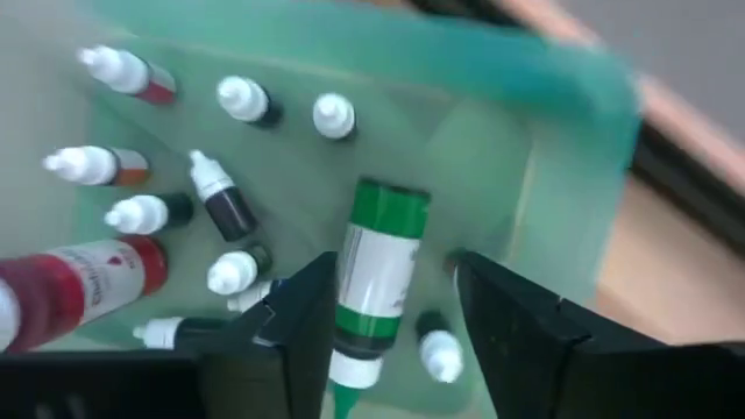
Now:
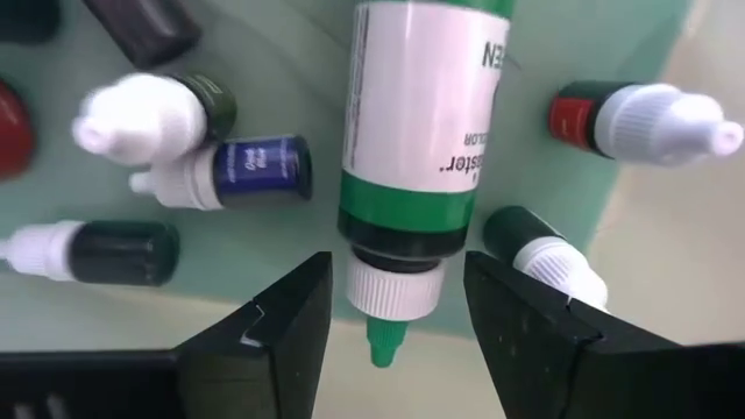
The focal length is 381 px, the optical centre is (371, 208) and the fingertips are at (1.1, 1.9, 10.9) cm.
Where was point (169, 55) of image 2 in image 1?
[241, 235]
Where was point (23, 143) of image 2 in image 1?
[161, 277]
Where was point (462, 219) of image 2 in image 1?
[394, 331]
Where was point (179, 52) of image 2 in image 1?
[246, 234]
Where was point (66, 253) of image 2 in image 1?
[175, 334]
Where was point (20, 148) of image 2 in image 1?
[159, 279]
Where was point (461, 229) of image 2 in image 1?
[393, 336]
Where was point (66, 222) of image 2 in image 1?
[176, 318]
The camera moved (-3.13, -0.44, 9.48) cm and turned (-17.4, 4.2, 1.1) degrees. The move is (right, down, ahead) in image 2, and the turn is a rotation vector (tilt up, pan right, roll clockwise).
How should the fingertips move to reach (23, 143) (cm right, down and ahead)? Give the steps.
Same point in image 1: (161, 277)
Lens distortion: small
Corrected for the turn = (161, 277) rotated by (17.4, -4.2, -1.1) degrees = (126, 165)
Parallax in x = 126 - 23 = 103 px
Pixels from centre = 126 - 371 = -245 px
Depth = (focal length × move right - pixels from centre × move ahead) / parallax = (381 × (-3.13) - (-245) × 9.48) / 103 = (-1192.53 - (-2322.6)) / 103 = 1130.07 / 103 = 11.0 cm
Right of the camera ≈ -10.2 cm
Down from the camera ≈ -1.9 cm
From the fingertips = (right, down, depth) - fingertips = (-10.2, -1.9, 11.0) - (1.1, 1.9, 10.9) = (-11.3, -3.8, 0.1) cm
Is that point where the fingertips would close? no
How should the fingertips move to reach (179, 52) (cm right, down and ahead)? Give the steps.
Same point in image 1: (246, 234)
Lens distortion: small
Corrected for the turn = (246, 234) rotated by (17.4, -4.2, -1.1) degrees = (210, 118)
Parallax in y = 118 - 52 = 66 px
Pixels from centre = 118 - 208 = -90 px
Depth = (focal length × move down - pixels from centre × move ahead) / parallax = (381 × (-0.44) - (-90) × 9.48) / 66 = (-167.64 - (-853.2)) / 66 = 685.56 / 66 = 10.4 cm
Right of the camera = (x - centre x) × depth / focal length = (179 - 371) × 10.4 / 381 = -5.2 cm
Down from the camera = (y - centre y) × depth / focal length = (52 - 208) × 10.4 / 381 = -4.3 cm
From the fingertips = (right, down, depth) - fingertips = (-5.2, -4.3, 10.4) - (1.1, 1.9, 10.9) = (-6.3, -6.2, -0.5) cm
Is that point where the fingertips would close? no
